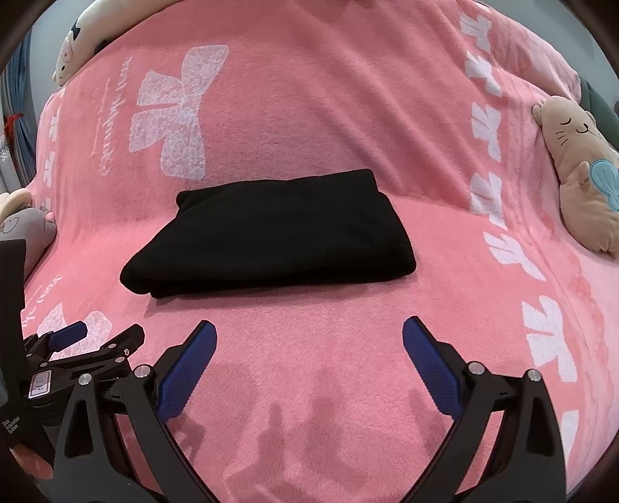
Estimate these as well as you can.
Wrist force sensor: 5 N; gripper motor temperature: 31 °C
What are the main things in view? Folded black cloth, pink blanket, plush toys, gripper jaws
how far away is the pink blanket located at <348, 116> from pixel <366, 113> about 2.9 cm
What depth would a depth sensor at the camera report for the pink blanket located at <348, 116>? about 33.0 cm
Check which of pixel <344, 74> and the point located at <271, 232> is farther from the camera. pixel <344, 74>
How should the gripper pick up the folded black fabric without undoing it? Grip through all the layers at a folded edge and lift slowly, keeping it level.
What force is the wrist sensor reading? The wrist force sensor is reading 5 N.
Distance, the point located at <271, 232> to pixel <337, 186>? about 10.4 cm
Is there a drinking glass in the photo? No
